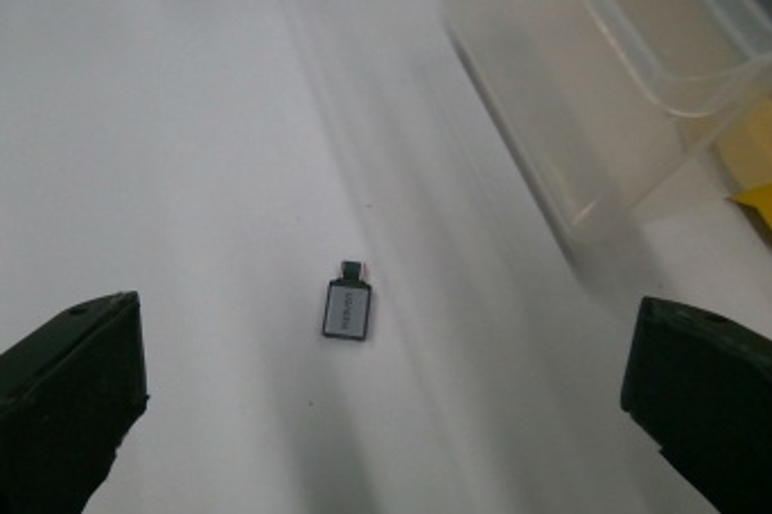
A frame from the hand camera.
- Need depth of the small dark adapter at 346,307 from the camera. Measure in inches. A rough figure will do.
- The small dark adapter at 346,307 sits about 6 inches away.
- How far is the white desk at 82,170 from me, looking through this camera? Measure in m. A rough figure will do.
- Maybe 0.19 metres.
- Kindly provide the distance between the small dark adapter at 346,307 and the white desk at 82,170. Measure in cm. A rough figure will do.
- It comes to 12 centimetres.
